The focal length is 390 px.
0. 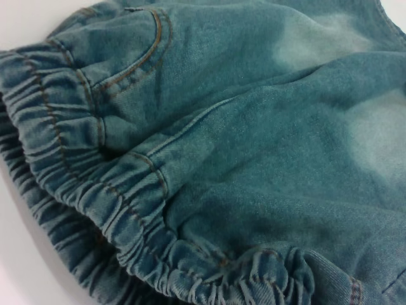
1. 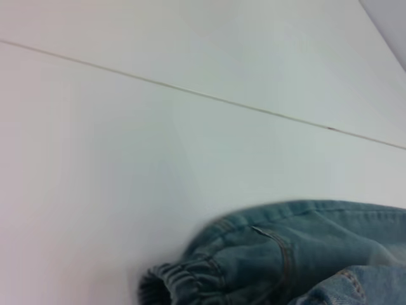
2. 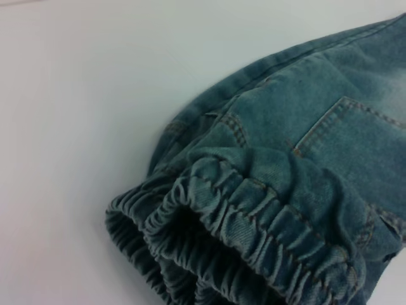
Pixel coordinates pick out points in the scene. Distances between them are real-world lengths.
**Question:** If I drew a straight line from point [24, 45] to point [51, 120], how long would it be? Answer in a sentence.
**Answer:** It comes to 7.3 centimeters.

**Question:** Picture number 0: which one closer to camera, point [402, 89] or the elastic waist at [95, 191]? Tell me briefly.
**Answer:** The elastic waist at [95, 191].

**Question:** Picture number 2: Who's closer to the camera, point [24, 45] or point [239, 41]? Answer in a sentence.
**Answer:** It's point [24, 45].

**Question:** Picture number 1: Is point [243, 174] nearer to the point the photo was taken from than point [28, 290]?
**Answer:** no

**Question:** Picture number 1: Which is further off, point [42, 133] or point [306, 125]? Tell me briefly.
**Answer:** Point [306, 125], I'd say.

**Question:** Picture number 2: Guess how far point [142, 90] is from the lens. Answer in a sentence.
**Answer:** It's roughly 30.8 centimeters from the lens.

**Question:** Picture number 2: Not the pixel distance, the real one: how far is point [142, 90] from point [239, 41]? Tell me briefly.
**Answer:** 12.7 centimeters

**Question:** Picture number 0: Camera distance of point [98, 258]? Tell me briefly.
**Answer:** 19.5 centimeters.

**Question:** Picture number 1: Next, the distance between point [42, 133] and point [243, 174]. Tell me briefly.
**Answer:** 19.5 centimeters or so.

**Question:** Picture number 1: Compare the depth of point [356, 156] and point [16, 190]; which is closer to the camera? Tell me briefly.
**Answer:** Should be point [16, 190].

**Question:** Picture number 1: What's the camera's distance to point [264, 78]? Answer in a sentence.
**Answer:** Its depth is about 52.7 centimeters.

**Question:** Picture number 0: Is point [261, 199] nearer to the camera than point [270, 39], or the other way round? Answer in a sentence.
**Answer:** It's point [261, 199].

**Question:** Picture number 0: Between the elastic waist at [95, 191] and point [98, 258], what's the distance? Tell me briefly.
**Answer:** Just about 3.4 centimeters.

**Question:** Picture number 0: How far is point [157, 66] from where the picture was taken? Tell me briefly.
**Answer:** Maybe 22.8 centimeters.

